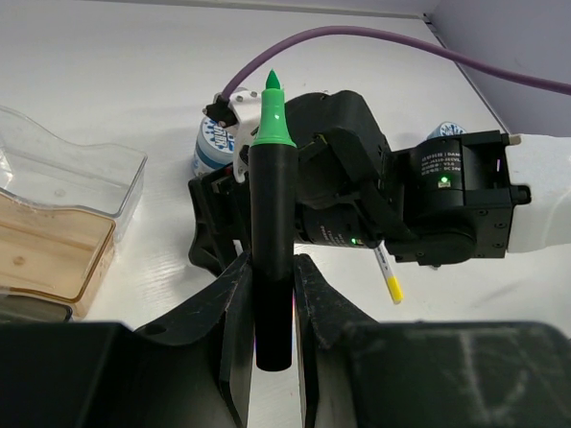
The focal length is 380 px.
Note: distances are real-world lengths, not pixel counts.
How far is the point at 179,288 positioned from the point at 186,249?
0.145 ft

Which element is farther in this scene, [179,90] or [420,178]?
[179,90]

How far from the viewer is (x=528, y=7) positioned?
72.0 cm

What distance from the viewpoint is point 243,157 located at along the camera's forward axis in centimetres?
29.1

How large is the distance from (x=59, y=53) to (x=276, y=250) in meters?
0.52

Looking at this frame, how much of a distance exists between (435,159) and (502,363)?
9.05 inches

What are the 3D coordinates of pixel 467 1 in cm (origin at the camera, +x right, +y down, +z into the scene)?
(40.5, -47.2, 82.4)

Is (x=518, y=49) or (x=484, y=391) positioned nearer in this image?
(x=484, y=391)

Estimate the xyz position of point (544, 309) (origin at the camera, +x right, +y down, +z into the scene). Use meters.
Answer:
(0.386, 0.142, 0.546)

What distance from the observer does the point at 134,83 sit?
1.652 feet

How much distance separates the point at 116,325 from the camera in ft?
0.11

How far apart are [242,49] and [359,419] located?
64.4cm

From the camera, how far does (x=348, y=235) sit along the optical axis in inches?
10.60

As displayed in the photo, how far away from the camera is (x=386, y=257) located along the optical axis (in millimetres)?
496

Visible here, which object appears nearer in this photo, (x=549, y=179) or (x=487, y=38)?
(x=549, y=179)

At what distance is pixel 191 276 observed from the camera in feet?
1.32

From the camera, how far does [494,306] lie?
1.702 feet

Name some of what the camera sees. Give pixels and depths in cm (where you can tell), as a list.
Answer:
- tan tray (34, 256): 36.1 cm
- clear tray (58, 175)
- green cap (273, 123): 12.3 cm
